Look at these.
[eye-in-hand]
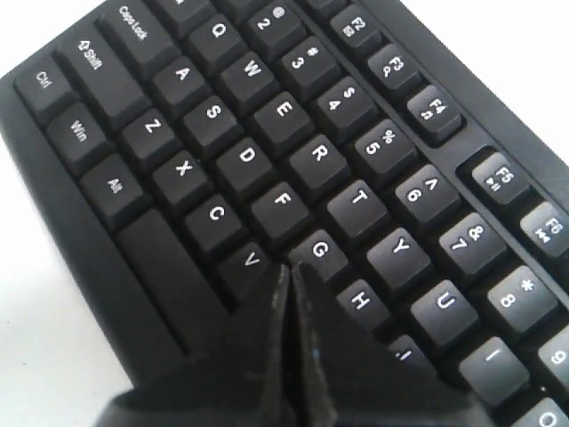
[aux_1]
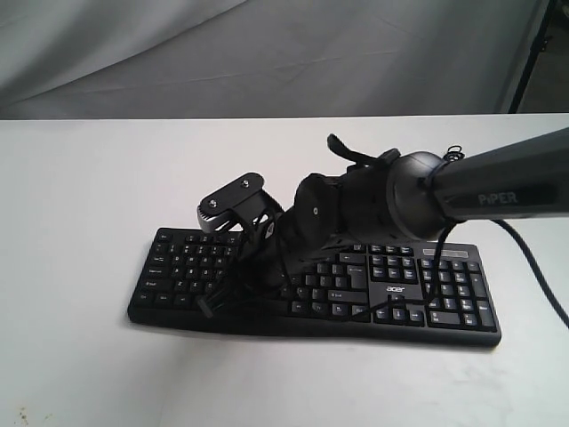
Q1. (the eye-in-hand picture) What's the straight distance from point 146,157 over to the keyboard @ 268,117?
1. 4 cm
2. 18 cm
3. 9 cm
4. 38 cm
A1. 1

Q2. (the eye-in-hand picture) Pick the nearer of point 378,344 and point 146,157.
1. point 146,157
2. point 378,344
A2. 2

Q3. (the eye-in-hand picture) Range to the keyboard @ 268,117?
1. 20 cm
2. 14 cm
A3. 2

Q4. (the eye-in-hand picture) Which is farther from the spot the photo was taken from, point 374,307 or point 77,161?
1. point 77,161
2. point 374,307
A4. 1

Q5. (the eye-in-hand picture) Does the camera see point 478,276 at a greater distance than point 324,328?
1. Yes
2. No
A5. 1

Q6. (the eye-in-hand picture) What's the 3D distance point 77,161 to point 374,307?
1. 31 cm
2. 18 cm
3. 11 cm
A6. 3

